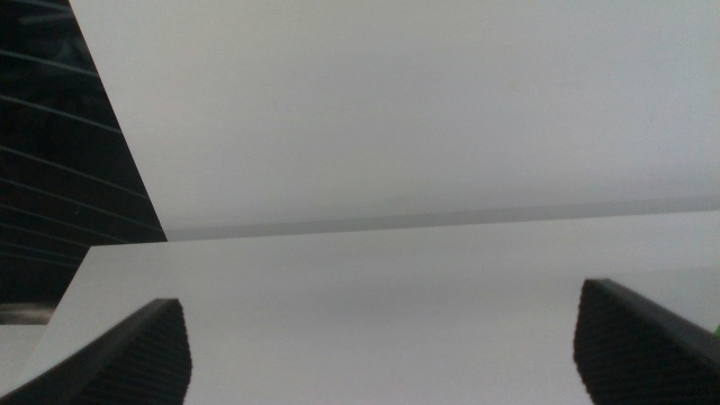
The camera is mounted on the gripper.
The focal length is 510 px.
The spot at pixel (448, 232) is 0 millimeters above the work surface.
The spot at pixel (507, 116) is 127 millimeters above the work surface.
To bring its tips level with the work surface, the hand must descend 359 millimeters.
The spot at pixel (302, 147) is 106 millimeters above the work surface.
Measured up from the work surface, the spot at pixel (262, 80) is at 198 millimeters.
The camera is 458 millimeters above the work surface.
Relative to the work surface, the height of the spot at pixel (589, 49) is 206 millimeters.
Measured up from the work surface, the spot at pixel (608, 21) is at 236 millimeters.
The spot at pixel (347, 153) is 93 millimeters above the work surface.
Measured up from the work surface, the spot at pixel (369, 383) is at 0 millimeters.
